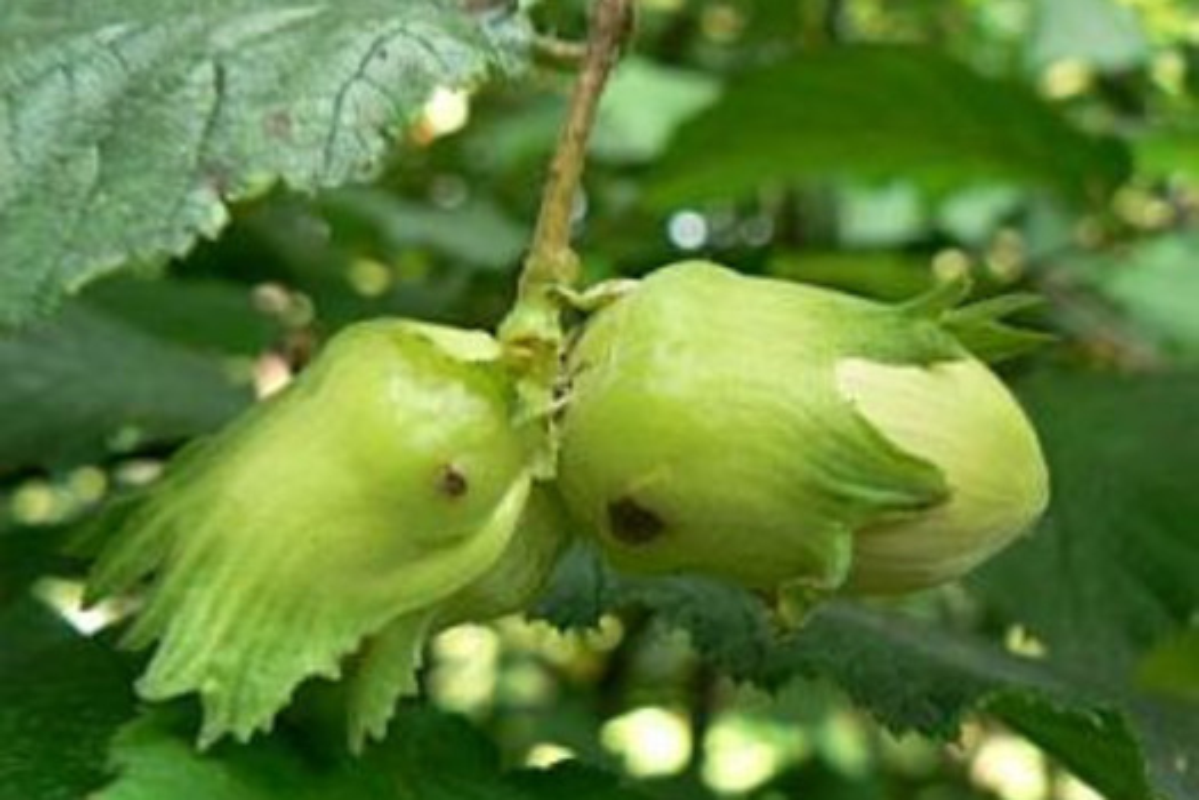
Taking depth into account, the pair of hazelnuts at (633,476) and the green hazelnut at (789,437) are 0.8 cm apart.
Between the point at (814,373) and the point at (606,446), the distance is 1.1 cm.
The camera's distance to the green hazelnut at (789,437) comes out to 18.9 cm.
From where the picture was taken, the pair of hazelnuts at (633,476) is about 18.9 cm away.
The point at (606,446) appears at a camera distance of 19.0 cm.
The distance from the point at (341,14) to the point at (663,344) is 2.5 cm.
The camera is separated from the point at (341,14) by 20.0 cm.
